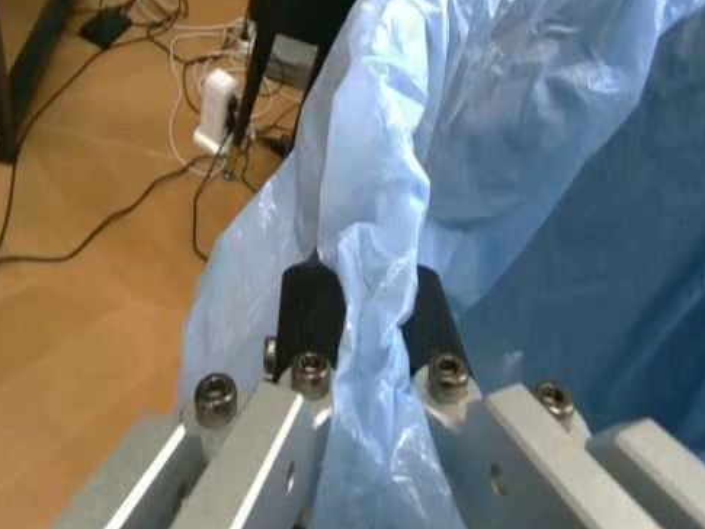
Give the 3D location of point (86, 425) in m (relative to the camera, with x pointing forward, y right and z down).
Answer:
(0.815, -0.480, 0.218)

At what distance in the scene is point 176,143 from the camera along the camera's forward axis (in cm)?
128.1

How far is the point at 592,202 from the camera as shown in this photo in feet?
0.63

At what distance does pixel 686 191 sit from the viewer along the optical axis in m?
0.18

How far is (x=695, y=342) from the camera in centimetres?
19.8

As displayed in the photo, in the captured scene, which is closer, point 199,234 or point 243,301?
point 243,301

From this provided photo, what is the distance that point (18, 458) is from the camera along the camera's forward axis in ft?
2.46

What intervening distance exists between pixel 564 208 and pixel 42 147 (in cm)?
126.4

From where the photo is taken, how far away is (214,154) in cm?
130.1

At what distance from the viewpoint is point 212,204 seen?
120.9cm

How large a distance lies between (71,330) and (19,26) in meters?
0.87

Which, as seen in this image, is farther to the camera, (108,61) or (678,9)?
(108,61)

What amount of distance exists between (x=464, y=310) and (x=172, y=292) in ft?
3.05

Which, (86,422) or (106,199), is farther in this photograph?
(106,199)

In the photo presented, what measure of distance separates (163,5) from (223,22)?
0.21 metres

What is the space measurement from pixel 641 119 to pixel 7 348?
1011 millimetres

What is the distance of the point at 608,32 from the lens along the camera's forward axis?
15.3cm

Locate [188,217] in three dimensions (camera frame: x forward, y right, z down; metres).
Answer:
(1.155, -0.412, -0.088)

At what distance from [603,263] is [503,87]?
0.08 m

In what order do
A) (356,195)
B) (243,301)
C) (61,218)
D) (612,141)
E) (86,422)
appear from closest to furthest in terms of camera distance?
1. (356,195)
2. (243,301)
3. (612,141)
4. (86,422)
5. (61,218)

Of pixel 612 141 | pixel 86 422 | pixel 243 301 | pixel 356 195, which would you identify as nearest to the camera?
pixel 356 195

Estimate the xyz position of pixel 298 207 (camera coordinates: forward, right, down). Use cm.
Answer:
(14.1, -1.6, -1.3)

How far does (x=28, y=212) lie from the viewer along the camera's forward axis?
1.00 m
